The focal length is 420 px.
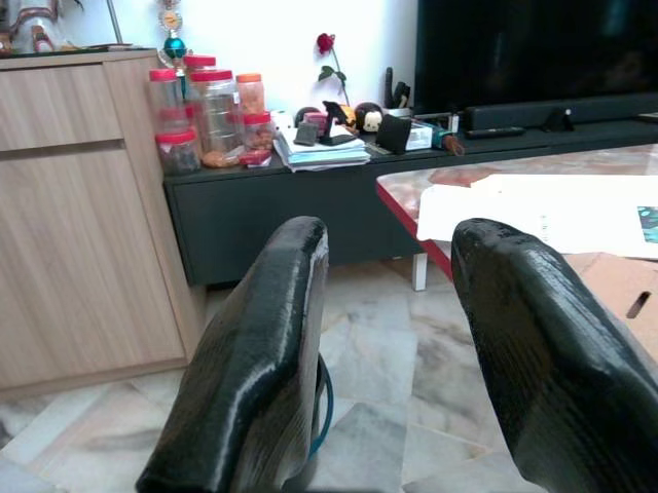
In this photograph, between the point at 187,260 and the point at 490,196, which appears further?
the point at 187,260

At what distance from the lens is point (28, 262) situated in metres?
0.943

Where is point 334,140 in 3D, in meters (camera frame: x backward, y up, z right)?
(-1.118, 0.268, 0.022)

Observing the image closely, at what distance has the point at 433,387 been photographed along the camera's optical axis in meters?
1.081

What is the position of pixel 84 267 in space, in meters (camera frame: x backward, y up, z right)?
(-0.969, -0.065, -0.563)

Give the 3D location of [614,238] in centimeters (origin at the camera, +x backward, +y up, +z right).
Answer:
(-30.9, 0.1, 21.6)

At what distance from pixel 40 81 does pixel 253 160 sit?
0.491 m

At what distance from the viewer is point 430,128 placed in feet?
3.900

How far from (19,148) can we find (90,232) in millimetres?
215

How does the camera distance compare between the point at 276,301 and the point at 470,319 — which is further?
the point at 470,319

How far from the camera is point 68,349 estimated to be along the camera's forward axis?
1046mm

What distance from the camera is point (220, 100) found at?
43.88 inches

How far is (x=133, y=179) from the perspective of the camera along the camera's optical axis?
0.909 metres

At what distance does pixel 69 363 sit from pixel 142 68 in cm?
77.5

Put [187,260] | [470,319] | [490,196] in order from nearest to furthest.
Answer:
[470,319], [490,196], [187,260]

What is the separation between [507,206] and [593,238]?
0.246 ft

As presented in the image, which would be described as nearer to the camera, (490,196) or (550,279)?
(550,279)

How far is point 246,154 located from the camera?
3.780 ft

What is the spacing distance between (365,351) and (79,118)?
91.8cm

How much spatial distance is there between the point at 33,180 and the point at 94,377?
1.794 feet

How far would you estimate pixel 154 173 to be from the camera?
1028 mm

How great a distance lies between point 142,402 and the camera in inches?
43.08

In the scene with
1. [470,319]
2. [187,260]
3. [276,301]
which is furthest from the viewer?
[187,260]
